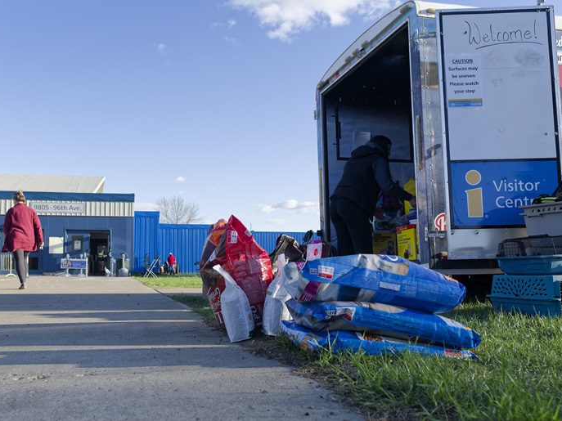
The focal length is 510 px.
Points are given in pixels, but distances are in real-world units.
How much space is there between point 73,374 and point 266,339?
4.60 ft

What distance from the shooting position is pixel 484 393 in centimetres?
206

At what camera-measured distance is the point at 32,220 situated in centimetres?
948

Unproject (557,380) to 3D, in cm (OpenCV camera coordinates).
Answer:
(123, 76, 227)

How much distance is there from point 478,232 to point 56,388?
12.3ft

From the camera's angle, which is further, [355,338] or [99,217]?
[99,217]

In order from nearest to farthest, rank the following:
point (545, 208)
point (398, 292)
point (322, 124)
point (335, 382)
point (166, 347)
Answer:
point (335, 382)
point (398, 292)
point (166, 347)
point (545, 208)
point (322, 124)

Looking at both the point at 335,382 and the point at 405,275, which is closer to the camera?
the point at 335,382

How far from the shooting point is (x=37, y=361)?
3.24 metres

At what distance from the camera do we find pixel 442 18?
4.91m

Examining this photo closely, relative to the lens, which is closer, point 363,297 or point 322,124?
point 363,297

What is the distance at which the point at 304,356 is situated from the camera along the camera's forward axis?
3074 millimetres

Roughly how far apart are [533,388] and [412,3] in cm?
405

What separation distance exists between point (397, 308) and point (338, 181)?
178 inches

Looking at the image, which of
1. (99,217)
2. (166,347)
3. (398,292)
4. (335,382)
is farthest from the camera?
(99,217)

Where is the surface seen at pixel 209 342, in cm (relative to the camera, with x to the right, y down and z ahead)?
(-54, 99, 386)

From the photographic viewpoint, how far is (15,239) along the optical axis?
29.9ft

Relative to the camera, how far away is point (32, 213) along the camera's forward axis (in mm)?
9515

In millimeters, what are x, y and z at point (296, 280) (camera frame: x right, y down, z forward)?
(103, 462, 3376)

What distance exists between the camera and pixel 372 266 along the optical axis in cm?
304

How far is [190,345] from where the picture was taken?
147 inches

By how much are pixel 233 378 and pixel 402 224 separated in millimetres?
4121

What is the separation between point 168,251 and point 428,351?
27407mm
